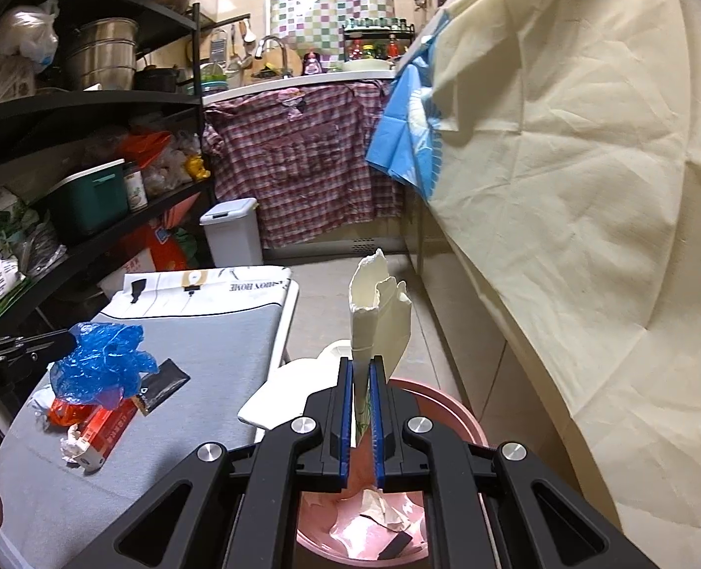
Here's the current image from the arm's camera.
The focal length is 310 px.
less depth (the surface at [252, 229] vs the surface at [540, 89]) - the surface at [540, 89]
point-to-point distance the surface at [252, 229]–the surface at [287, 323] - 839 mm
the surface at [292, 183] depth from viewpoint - 1209 mm
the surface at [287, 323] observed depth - 464 mm
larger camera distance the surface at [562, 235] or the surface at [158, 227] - the surface at [158, 227]
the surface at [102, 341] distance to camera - 161 mm
